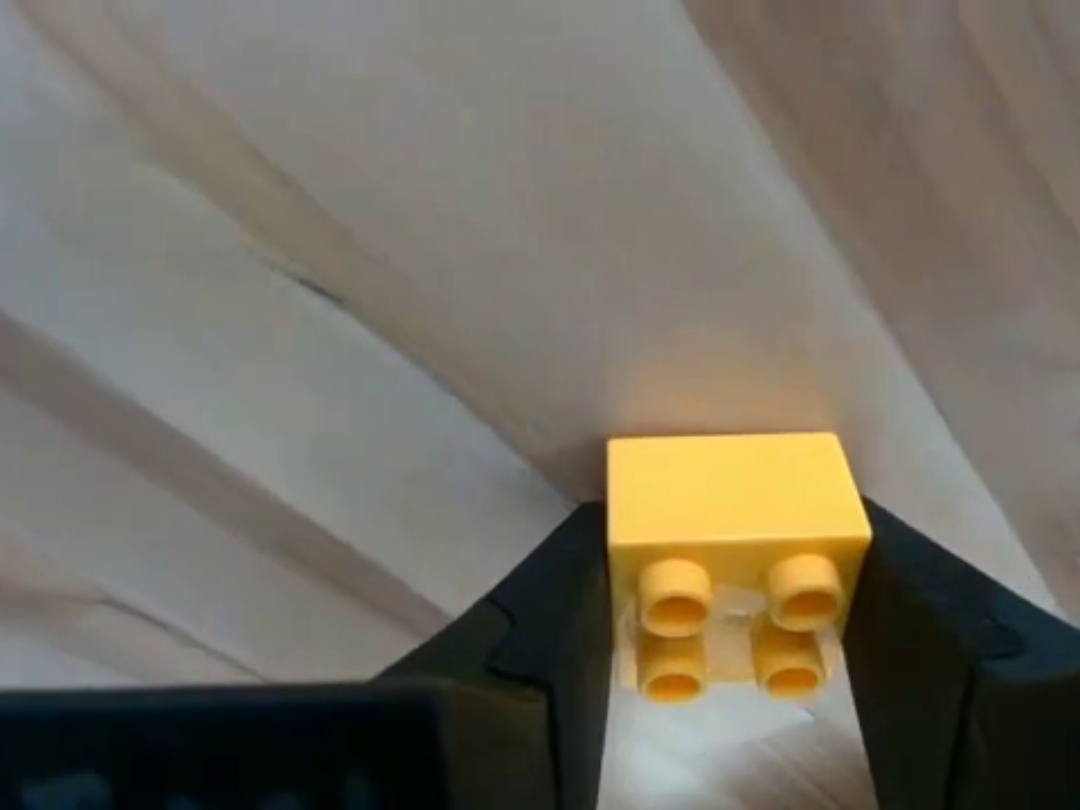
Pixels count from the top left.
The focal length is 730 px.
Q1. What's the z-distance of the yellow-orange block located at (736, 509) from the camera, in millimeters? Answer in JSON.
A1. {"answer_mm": 90}

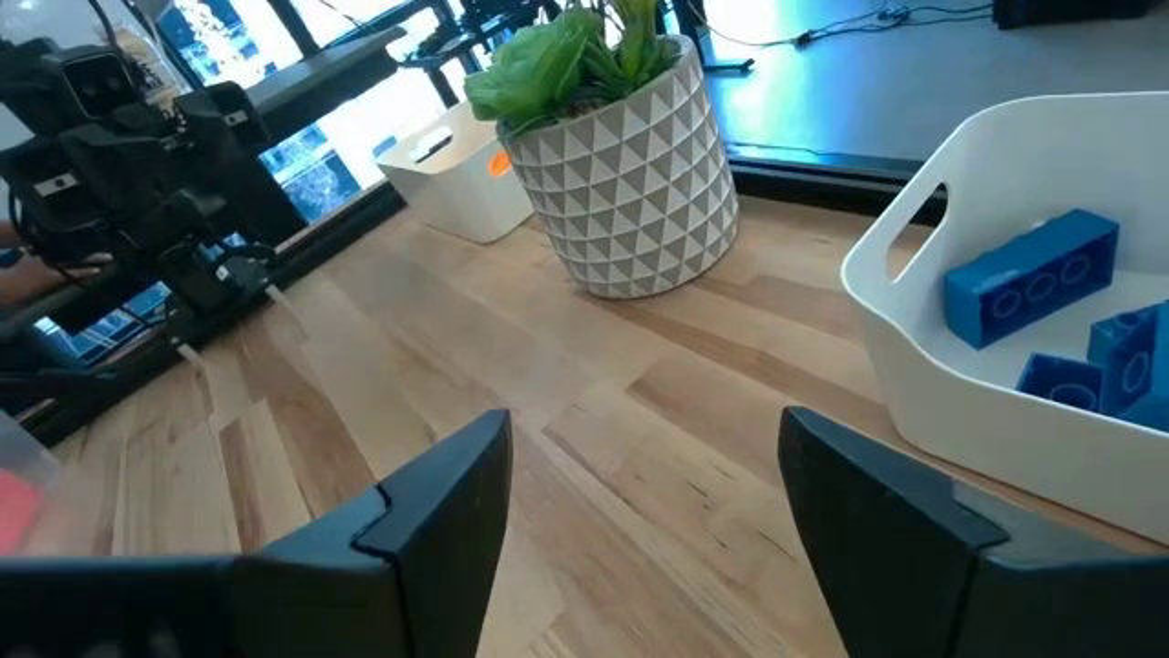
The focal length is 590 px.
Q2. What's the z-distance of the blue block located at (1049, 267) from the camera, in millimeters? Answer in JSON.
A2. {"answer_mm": 241}

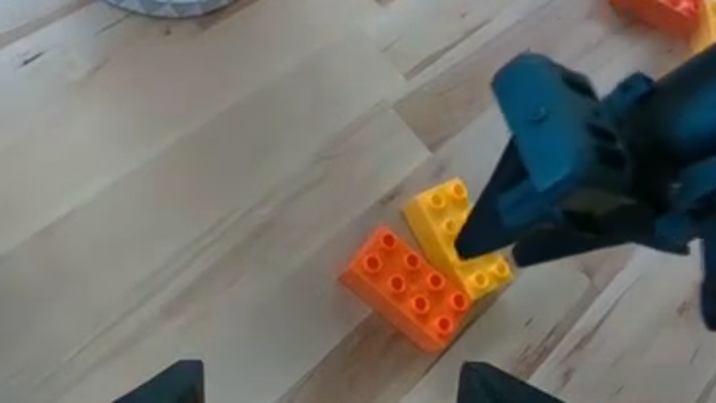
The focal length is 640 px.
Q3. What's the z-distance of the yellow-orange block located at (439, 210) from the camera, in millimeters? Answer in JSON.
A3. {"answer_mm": 341}

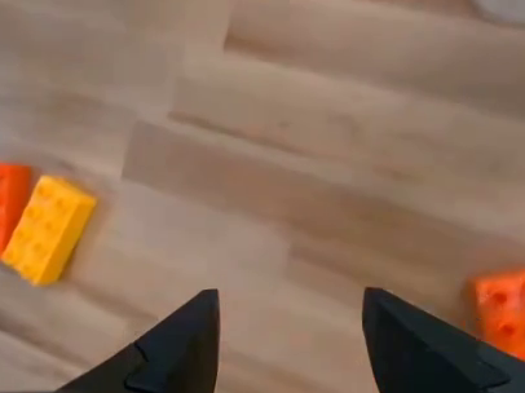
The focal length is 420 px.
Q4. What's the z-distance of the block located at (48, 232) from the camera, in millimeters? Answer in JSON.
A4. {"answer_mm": 265}

